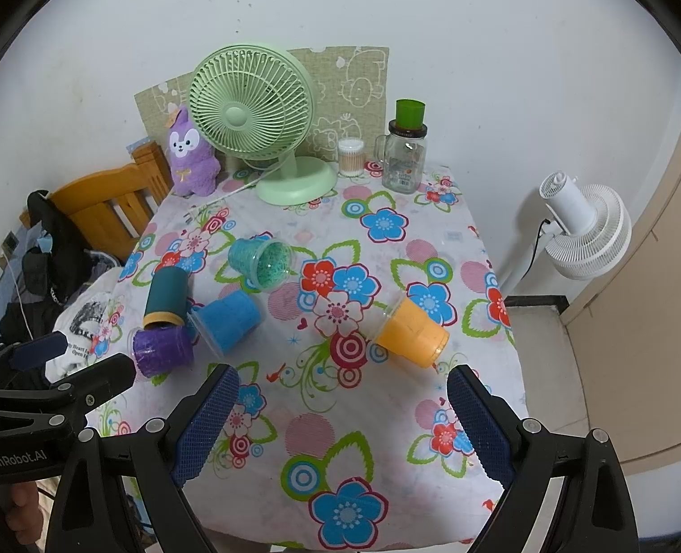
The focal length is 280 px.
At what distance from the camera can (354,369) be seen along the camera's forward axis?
1.073ft

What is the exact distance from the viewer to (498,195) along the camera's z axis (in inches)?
26.93

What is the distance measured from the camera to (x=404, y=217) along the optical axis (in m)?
0.493

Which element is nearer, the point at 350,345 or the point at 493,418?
the point at 493,418

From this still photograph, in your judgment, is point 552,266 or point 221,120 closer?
point 221,120

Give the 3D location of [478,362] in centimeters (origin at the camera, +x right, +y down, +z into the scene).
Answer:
(18.4, 11.2, 32.1)

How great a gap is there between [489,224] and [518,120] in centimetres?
36.2

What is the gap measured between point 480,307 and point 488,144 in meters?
0.457

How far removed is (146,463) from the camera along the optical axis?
48mm

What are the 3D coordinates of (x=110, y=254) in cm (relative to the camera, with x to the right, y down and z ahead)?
(-90.4, -10.2, 80.6)

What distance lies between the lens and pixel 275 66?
28.6 centimetres

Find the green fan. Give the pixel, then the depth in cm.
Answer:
(255, 119), 34.4 cm

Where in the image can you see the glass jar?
[403,166]

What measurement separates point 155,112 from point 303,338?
0.657m

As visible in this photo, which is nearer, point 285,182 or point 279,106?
point 279,106

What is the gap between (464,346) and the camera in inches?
13.26

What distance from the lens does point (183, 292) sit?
0.375 metres

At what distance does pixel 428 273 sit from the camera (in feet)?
1.353

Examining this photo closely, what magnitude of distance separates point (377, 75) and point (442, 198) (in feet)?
0.982
